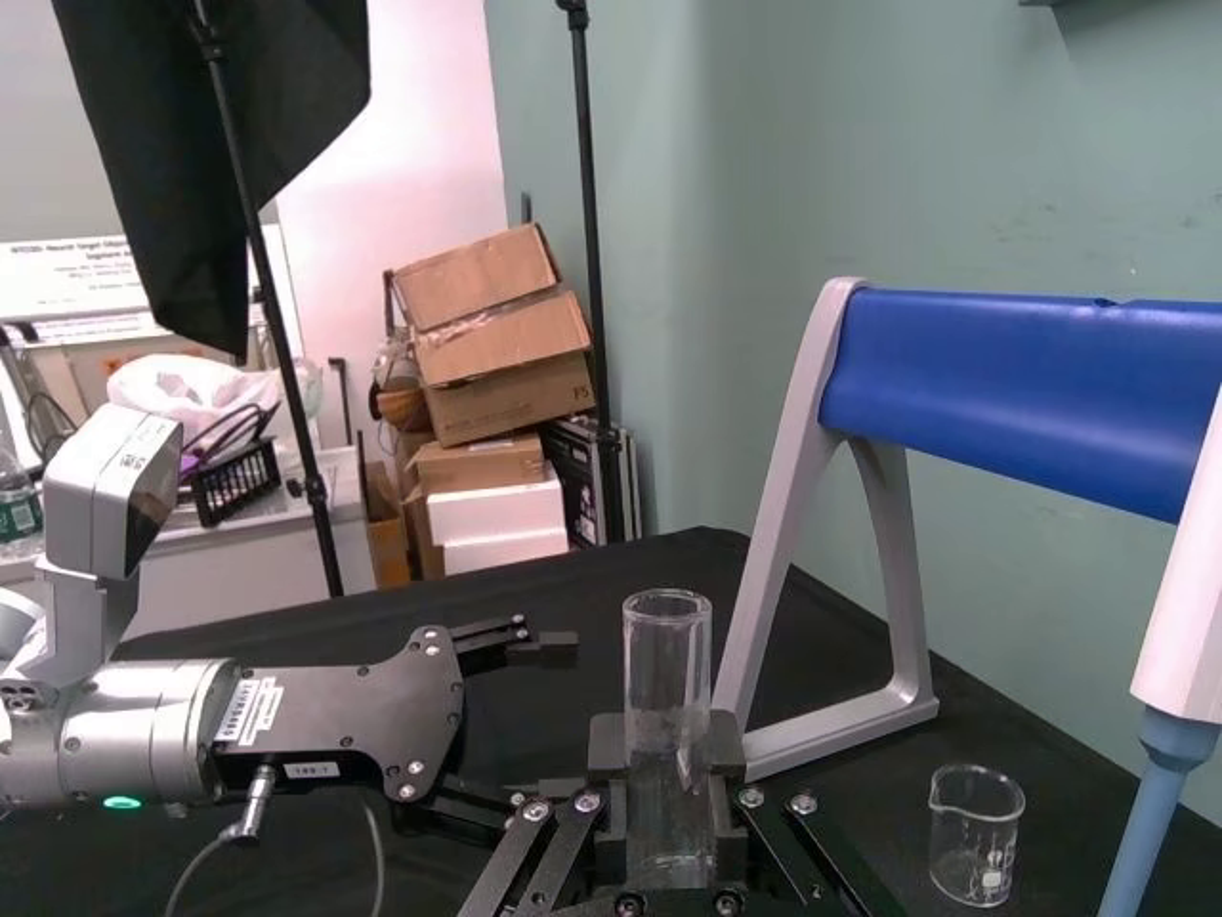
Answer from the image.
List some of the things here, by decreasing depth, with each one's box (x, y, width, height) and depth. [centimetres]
cardboard box: [363, 462, 48, 128], 217.0 cm
cardboard box: [426, 353, 168, 94], 183.7 cm
cardboard box: [416, 290, 174, 96], 177.1 cm
cardboard box: [414, 434, 132, 61], 177.0 cm
cardboard box: [393, 224, 166, 107], 175.9 cm
white box: [443, 527, 126, 48], 174.3 cm
white box: [426, 464, 139, 80], 173.9 cm
white plastic bag: [107, 353, 174, 88], 135.2 cm
black plastic basket: [191, 439, 90, 88], 116.2 cm
plastic water bottle: [0, 447, 44, 113], 109.2 cm
black softbox light: [53, 0, 317, 596], 97.4 cm
glass beaker: [928, 764, 97, 143], 35.8 cm
blue and white stand: [714, 279, 508, 638], 25.2 cm

